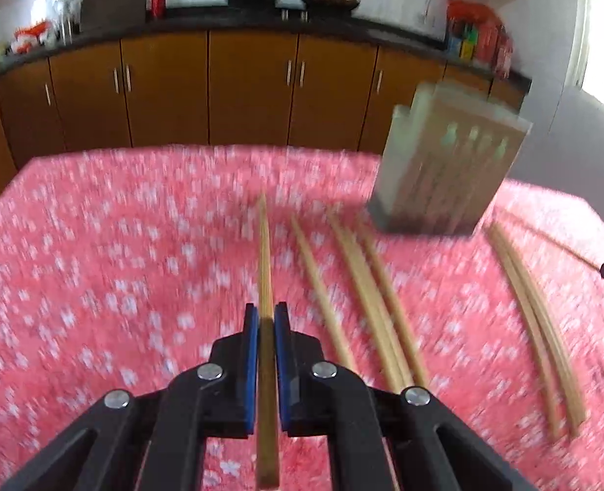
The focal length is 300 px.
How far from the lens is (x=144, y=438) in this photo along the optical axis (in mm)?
58

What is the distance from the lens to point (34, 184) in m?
0.26

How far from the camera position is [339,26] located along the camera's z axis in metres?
1.16

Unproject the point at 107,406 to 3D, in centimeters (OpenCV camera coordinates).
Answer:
(-4.7, 4.1, 5.6)

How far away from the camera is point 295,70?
1171 millimetres

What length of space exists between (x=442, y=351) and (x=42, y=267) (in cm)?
33.2

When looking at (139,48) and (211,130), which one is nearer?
(139,48)

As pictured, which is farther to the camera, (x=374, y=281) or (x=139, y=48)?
(x=139, y=48)

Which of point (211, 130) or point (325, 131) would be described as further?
point (325, 131)

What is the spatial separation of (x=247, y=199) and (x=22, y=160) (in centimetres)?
168.0

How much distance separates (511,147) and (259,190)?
26.3cm

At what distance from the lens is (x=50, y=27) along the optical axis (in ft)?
3.07

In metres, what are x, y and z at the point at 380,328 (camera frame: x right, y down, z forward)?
(0.057, 0.058, 0.205)

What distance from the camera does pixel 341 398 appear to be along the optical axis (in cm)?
6.9

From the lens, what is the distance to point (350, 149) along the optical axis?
1520 mm

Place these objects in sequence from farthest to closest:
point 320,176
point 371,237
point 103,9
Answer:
point 103,9 → point 320,176 → point 371,237

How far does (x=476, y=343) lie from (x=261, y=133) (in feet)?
4.41

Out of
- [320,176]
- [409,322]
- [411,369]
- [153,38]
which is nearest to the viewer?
[411,369]

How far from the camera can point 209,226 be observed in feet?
0.85

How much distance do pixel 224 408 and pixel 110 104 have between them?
1.45 metres

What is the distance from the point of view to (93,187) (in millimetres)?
274

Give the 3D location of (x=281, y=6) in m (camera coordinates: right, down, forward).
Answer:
(-0.061, -1.218, 1.189)

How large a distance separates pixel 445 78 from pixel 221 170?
5.022ft
